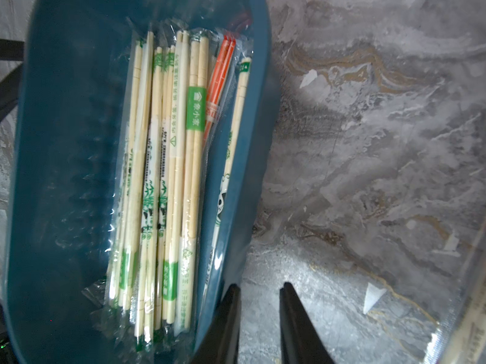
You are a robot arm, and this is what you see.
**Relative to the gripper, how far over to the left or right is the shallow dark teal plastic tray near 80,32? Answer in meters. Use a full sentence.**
With respect to the gripper tips, the lateral displacement of the shallow dark teal plastic tray near 80,32 is 0.131 m to the left.

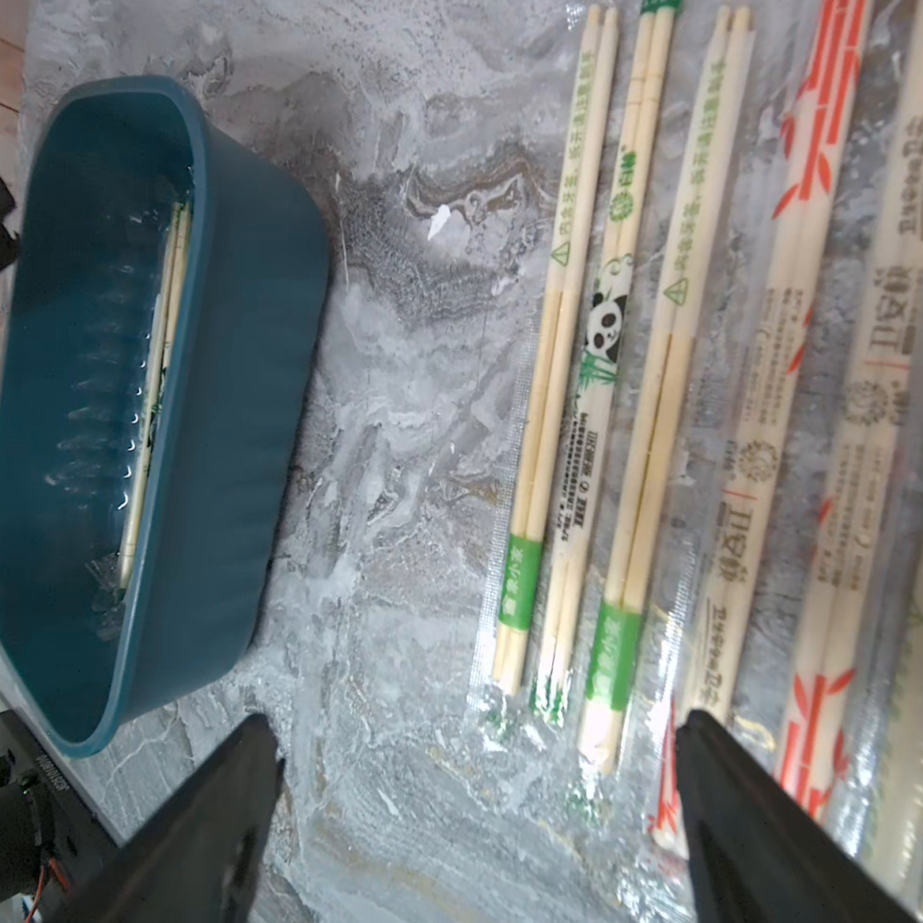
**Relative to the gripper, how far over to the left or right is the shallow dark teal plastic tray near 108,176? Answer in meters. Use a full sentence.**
With respect to the gripper tips, the lateral displacement of the shallow dark teal plastic tray near 108,176 is 0.185 m to the left.

